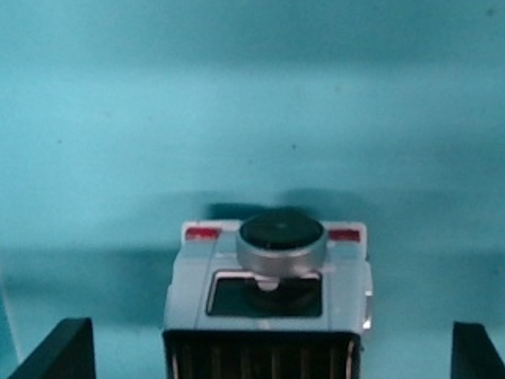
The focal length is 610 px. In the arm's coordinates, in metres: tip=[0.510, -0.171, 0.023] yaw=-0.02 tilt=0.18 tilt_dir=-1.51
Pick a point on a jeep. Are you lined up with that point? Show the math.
Jeep: pixel (266, 367)
Spot straight below the gripper: (278, 338)
Gap right in the picture ≈ -0.002 m
Gap up in the picture ≈ 0.012 m (as if seen from straight overhead; perspective puts the point's pixel below the landing spot)
Picture right, in the arm's axes = (cos(yaw), sin(yaw)) = (cos(-0.02), sin(-0.02)) = (1.000, -0.020)
Picture up, in the arm's axes = (-sin(yaw), cos(yaw)) = (0.020, 1.000)
Move = gap right × picture right + gap up × picture up = -0.002 × (1.000, -0.020) + 0.012 × (0.020, 1.000) = (-0.002, 0.012) m
New position = tip + move = (0.510, -0.171) + (-0.002, 0.012) = (0.508, -0.159) m
Length of the move = √((-0.002)² + 0.012²) = 0.012 m
Lined up (within 0.02 m)? 0.012 < 0.02, so yes
